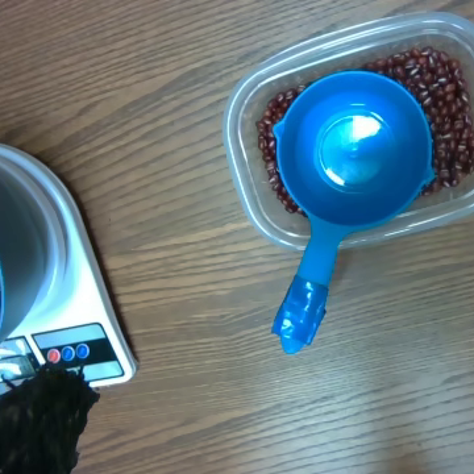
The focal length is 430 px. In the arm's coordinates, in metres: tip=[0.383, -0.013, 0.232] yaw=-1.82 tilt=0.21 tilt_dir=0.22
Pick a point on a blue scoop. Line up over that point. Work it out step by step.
Blue scoop: pixel (354, 137)
Going straight down, the gripper lands at: (325, 230)
Error right in the picture ≈ 0.017 m
Error up in the picture ≈ 0.053 m
Picture right, in the arm's axes = (cos(yaw), sin(yaw)) = (cos(-1.82), sin(-1.82)) = (-0.247, -0.969)
Picture up, in the arm's axes = (-sin(yaw), cos(yaw)) = (0.969, -0.247)
Move = error right × picture right + error up × picture up = 0.017 × (-0.247, -0.969) + 0.053 × (0.969, -0.247) = (0.047, -0.030) m
Target = tip + move = (0.383, -0.013) + (0.047, -0.030) = (0.430, -0.043) m
Distance to move = √(0.047² + (-0.030)²) = 0.056 m
Lined up before the move (within 0.02 m)? 0.056 ≥ 0.02, so no
